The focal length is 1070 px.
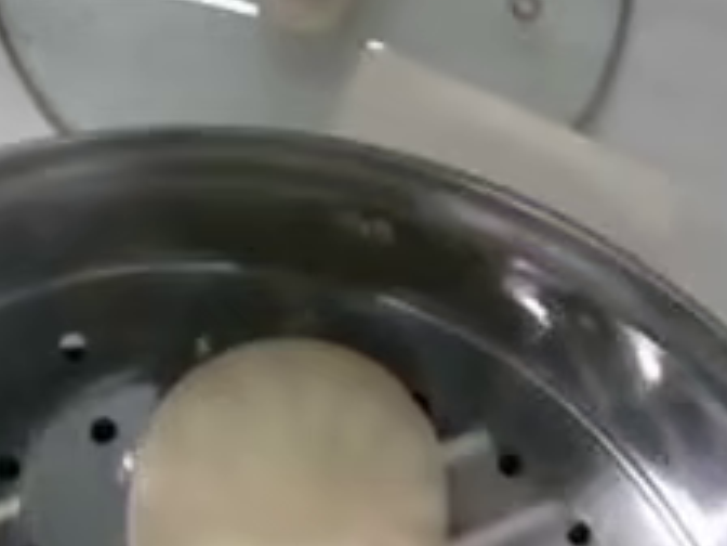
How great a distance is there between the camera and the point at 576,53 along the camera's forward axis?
49.9cm

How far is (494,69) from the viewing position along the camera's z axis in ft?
1.600

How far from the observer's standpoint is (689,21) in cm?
51.8

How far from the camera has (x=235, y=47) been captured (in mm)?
468

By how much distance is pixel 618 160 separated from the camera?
1.607 ft

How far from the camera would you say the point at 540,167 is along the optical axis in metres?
0.480

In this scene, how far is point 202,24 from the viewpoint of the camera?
1.536ft

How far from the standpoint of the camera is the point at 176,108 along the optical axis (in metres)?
0.455

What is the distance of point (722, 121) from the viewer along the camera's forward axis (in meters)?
0.506
